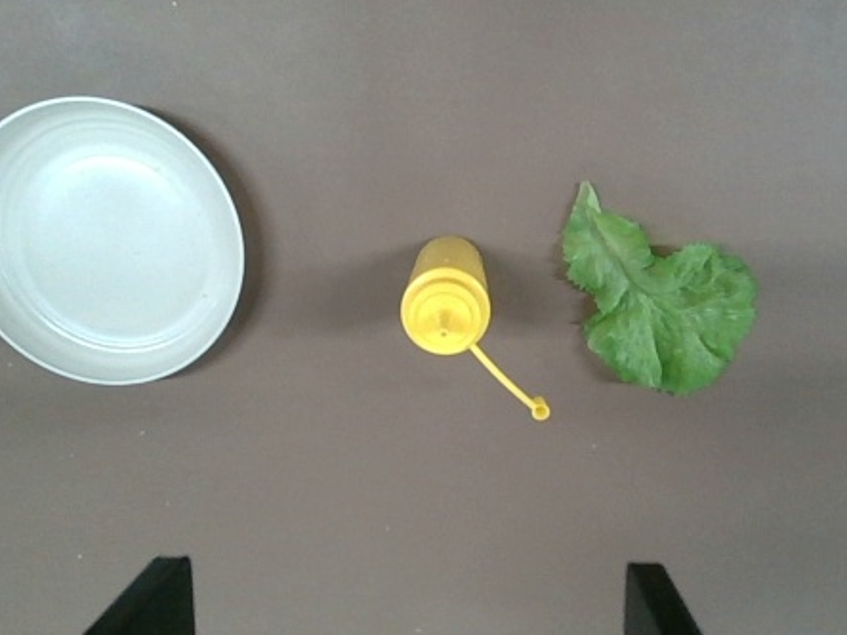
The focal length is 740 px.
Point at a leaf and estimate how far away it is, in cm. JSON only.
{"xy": [670, 325], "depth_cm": 52.9}
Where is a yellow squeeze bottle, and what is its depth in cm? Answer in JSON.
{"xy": [445, 306], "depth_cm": 38.0}
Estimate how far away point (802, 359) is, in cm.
54.6
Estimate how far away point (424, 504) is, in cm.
57.6
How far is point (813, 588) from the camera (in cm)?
59.4
